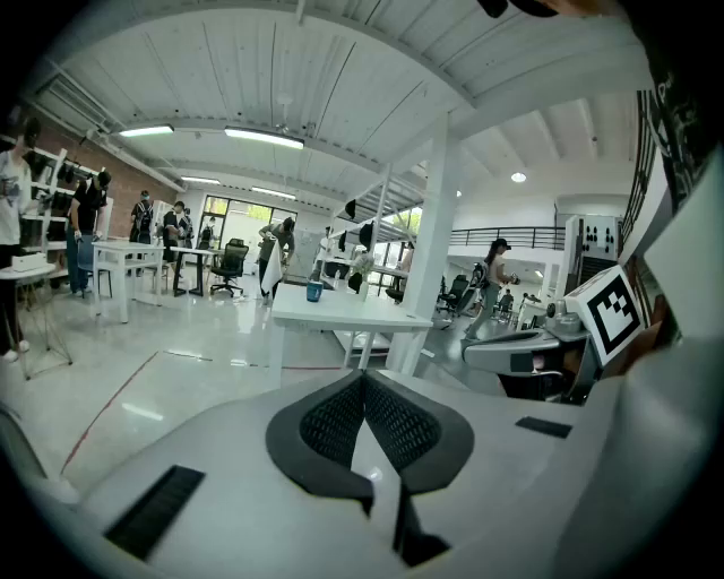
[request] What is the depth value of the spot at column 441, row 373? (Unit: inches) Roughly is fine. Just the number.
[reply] 66
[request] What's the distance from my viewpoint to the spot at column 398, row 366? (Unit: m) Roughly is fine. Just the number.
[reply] 1.65
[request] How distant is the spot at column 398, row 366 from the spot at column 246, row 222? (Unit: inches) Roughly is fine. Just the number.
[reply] 245
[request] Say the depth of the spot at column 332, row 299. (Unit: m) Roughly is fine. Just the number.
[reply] 1.02
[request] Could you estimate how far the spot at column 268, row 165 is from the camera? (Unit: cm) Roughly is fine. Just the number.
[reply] 351
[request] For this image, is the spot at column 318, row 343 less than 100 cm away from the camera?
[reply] No.
